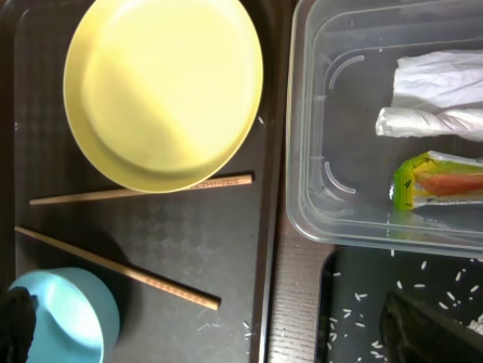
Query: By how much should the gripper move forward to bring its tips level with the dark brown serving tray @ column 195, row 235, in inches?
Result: Estimated 7.8 in.
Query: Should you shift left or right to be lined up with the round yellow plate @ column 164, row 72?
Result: Easy: left.
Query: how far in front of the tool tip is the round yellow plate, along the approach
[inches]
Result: About 9.9 in.
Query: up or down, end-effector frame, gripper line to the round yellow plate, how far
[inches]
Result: Estimate: 1.5 in up.
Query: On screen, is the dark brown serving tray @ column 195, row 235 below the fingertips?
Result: No.
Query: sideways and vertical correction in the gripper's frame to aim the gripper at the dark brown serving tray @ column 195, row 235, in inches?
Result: Move the gripper 0.3 in left and 3.8 in down.
